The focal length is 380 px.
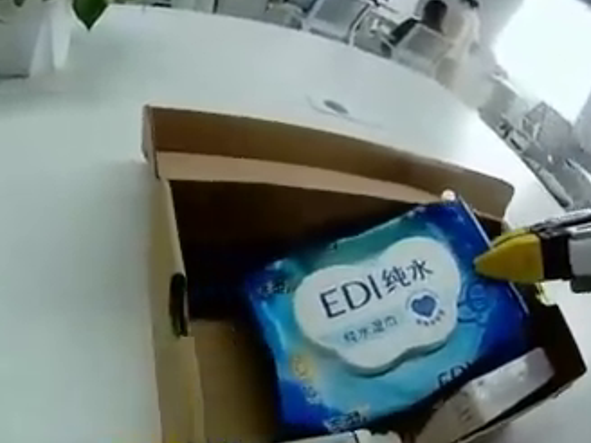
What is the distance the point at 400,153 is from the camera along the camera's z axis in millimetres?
426

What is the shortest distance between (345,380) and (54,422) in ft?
0.525

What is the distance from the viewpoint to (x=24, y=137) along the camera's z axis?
310 millimetres

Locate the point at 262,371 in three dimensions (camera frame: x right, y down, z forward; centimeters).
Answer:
(-1.7, 8.8, 21.0)

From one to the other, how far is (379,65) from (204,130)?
0.869 meters

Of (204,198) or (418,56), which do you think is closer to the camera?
(204,198)

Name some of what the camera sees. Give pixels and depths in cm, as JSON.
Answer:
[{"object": "pack", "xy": [386, 314], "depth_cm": 21.5}, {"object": "small carton", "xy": [481, 407], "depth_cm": 18.4}, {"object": "open cardboard shoe box", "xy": [170, 326], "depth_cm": 14.3}]

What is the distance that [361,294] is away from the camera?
22.3 cm

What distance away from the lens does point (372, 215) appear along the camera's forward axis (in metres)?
0.253

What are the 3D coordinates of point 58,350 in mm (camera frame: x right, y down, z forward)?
(-136, 74, 180)

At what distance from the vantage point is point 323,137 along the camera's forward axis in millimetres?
381

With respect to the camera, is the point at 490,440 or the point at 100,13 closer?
the point at 490,440

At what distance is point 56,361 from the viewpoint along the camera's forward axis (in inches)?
6.89

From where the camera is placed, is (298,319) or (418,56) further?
(418,56)

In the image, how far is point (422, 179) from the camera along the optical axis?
41.5cm

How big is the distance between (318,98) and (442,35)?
2720mm

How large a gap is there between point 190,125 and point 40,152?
0.491 ft

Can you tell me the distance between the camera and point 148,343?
20.8 centimetres
